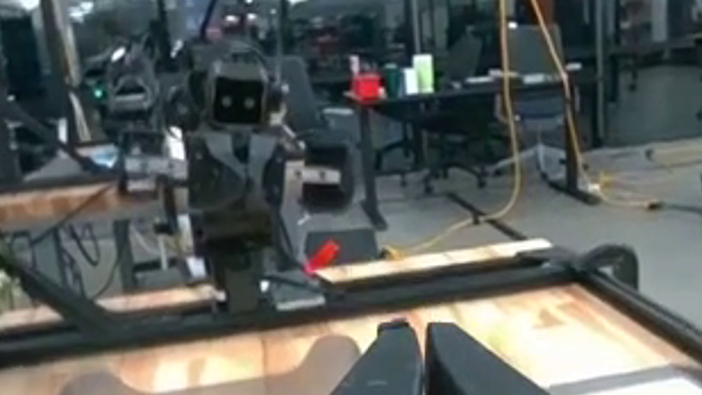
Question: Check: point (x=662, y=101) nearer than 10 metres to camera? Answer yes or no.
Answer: yes

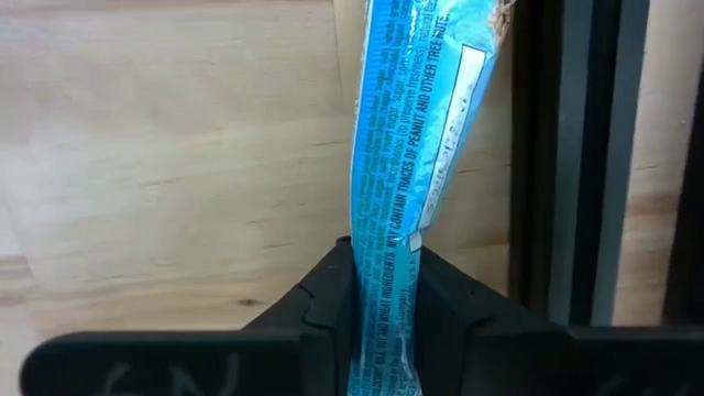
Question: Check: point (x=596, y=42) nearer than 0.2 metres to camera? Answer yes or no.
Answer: yes

